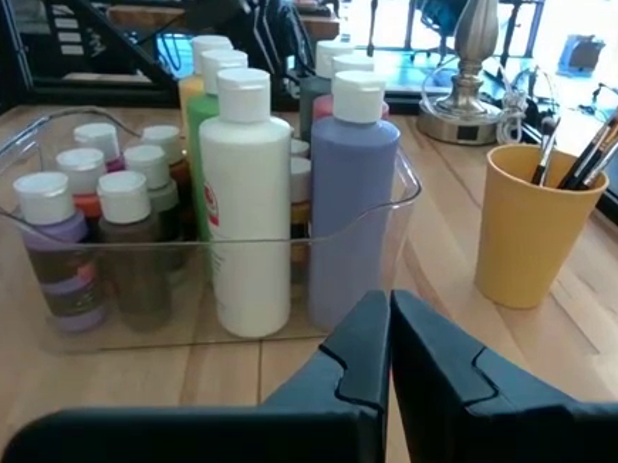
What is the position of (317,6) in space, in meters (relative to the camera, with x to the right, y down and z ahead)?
(0.037, -0.898, 1.835)

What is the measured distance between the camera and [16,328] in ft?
1.04

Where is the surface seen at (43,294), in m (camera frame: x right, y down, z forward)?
(-0.148, 0.036, 0.272)

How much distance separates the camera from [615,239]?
16.67 inches

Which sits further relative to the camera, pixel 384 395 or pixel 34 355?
pixel 34 355

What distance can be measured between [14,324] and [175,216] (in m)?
0.13

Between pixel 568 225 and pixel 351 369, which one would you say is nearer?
pixel 351 369

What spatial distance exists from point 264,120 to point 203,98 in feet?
0.21

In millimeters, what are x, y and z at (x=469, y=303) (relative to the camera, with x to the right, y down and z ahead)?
(123, 55, 342)

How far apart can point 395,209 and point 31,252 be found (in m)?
0.19

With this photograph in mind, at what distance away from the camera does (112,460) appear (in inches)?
1.37

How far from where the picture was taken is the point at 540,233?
29.5 cm

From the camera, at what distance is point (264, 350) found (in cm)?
30.2

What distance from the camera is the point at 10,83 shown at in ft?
2.25

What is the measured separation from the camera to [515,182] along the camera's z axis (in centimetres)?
28.4

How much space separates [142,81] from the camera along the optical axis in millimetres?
752

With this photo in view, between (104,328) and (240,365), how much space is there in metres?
0.08

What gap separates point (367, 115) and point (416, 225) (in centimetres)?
22.0

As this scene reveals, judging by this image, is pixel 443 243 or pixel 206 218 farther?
pixel 443 243

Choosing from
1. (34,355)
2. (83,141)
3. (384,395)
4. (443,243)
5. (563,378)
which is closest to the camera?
(384,395)

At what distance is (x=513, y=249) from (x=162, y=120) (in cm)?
53.1

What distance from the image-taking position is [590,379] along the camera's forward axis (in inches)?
10.92

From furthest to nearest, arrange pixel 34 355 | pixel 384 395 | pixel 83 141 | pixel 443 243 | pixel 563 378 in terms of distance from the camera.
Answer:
pixel 443 243
pixel 83 141
pixel 34 355
pixel 563 378
pixel 384 395
